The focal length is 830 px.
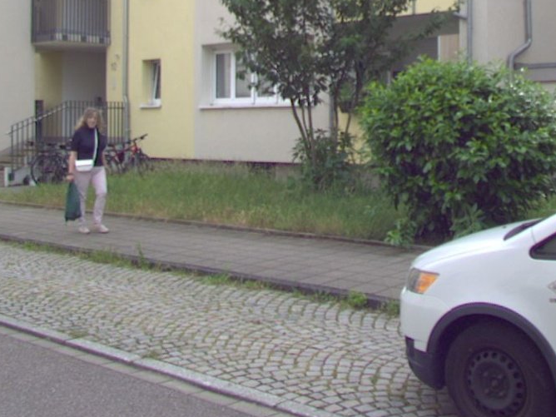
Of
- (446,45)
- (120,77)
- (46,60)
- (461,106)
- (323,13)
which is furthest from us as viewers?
(46,60)

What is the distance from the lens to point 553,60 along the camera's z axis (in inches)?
618

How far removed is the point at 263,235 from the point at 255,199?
3.12 metres

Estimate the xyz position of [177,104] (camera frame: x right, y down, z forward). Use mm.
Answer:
(-2357, -2401, 19569)

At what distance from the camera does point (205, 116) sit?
18.9 meters

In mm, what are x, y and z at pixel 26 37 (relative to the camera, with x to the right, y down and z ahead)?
(-6408, -4216, 20972)

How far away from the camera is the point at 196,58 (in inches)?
749

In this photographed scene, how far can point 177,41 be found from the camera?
19.4 meters

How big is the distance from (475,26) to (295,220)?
5484mm

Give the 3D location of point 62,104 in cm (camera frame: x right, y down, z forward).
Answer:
(-601, -283, 2312)

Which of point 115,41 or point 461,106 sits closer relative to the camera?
point 461,106

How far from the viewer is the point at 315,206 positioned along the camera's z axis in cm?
1155

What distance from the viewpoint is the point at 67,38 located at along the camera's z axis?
20485 millimetres

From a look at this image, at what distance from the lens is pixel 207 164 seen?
760 inches

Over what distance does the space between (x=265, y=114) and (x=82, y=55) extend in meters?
8.10

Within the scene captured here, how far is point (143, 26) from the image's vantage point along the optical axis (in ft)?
66.7

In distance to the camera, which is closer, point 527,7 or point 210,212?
point 210,212

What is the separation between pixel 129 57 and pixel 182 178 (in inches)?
233

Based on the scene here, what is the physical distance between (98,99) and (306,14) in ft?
42.9

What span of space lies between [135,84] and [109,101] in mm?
3820

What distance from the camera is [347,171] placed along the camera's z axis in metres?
13.2

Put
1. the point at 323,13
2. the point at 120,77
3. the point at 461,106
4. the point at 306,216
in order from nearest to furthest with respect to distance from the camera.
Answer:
the point at 461,106, the point at 306,216, the point at 323,13, the point at 120,77

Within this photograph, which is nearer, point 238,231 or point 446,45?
point 238,231
